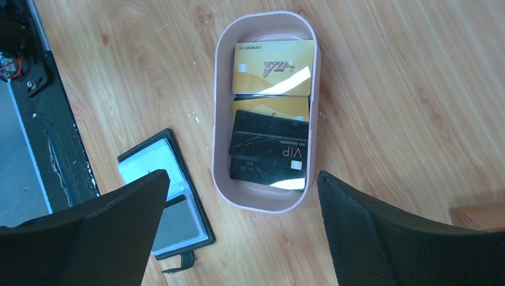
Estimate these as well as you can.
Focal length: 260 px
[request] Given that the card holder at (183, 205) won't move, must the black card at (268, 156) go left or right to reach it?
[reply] Left.
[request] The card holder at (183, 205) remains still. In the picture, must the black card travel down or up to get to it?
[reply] Down.
